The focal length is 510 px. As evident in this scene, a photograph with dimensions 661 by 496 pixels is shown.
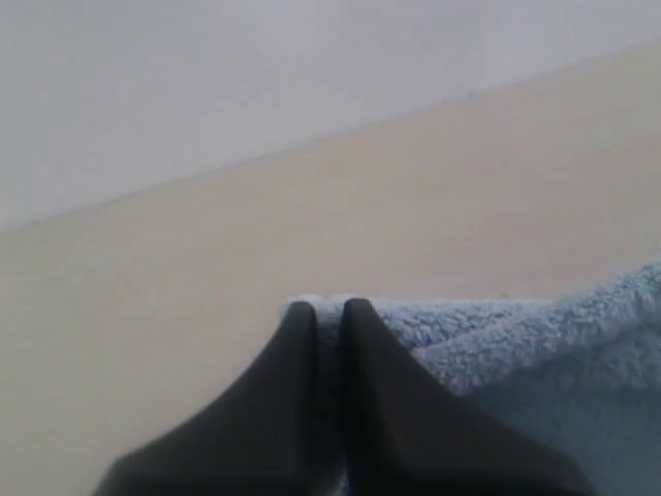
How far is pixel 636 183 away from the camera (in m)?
0.623

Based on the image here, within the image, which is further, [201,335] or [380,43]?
[380,43]

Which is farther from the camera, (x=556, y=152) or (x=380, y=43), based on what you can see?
(x=380, y=43)

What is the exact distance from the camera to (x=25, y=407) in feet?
1.773

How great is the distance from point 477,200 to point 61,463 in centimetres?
53.7

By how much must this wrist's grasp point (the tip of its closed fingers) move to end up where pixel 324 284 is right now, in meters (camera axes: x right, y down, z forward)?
(-0.006, 0.037, 0.471)

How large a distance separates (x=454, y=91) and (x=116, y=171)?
1.813ft

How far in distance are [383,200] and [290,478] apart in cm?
63.8

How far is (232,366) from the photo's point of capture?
1.742 feet

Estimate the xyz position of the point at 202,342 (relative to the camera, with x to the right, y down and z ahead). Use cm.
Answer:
(-13.8, 12.9, 56.0)

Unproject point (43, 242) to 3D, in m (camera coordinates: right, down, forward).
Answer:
(-0.415, 0.025, 0.749)

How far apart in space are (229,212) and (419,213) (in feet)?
0.873

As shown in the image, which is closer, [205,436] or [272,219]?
[205,436]

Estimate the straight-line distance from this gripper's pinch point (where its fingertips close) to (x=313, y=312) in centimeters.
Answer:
1.8

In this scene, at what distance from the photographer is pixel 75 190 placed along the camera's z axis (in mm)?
785

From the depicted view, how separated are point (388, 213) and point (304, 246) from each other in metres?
0.119

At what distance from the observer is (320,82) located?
0.768 metres

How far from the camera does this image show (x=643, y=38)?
0.865m

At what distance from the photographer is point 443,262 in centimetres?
58.3

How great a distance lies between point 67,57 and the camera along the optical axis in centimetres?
65.5

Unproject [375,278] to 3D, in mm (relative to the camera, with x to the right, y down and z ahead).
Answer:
(54, 61, 583)

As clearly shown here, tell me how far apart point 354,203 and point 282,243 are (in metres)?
0.114

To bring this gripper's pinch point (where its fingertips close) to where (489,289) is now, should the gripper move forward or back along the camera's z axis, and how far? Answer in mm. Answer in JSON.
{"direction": "forward", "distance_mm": 426}

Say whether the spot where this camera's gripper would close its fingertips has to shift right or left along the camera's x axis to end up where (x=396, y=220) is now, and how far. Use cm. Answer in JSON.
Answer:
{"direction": "right", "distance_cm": 8.5}

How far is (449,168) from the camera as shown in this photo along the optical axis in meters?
0.706

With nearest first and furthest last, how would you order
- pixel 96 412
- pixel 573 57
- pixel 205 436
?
pixel 205 436 < pixel 96 412 < pixel 573 57

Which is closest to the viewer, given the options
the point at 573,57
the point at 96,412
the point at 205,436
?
the point at 205,436
